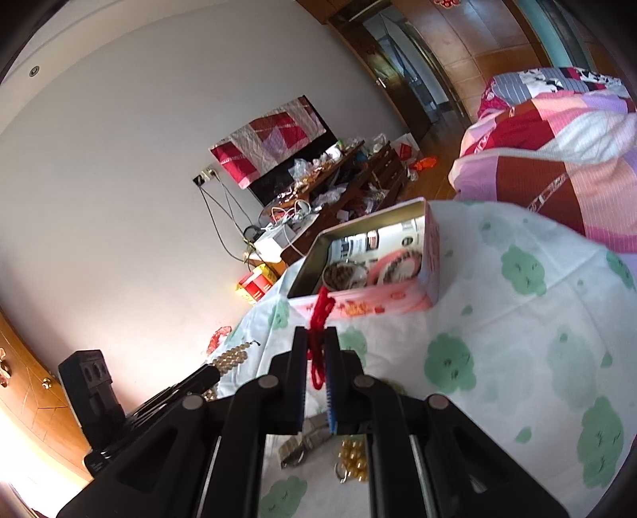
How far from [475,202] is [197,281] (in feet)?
5.12

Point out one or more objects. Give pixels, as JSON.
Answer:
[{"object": "red cord", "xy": [318, 318]}]

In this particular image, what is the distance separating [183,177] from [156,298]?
807 mm

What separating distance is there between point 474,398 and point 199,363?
1.73 meters

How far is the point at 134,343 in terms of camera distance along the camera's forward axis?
1264 millimetres

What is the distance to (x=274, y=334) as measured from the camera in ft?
1.24

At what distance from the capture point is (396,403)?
65 millimetres

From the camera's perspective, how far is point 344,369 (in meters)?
0.08

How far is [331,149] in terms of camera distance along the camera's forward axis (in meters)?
1.50

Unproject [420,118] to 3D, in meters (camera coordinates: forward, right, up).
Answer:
(2.719, 1.571, 2.206)

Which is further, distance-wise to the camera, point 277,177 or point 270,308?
point 277,177

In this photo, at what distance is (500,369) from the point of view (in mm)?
137

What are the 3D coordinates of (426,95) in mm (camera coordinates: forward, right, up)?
(2833, 1884, 2852)

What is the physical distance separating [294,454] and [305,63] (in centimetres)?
280.0

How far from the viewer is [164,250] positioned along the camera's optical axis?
4.448 ft

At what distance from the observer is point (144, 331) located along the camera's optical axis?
130.2 centimetres

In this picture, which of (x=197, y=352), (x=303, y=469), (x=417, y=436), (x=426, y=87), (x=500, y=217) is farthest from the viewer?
(x=426, y=87)

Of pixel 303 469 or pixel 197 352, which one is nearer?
pixel 303 469
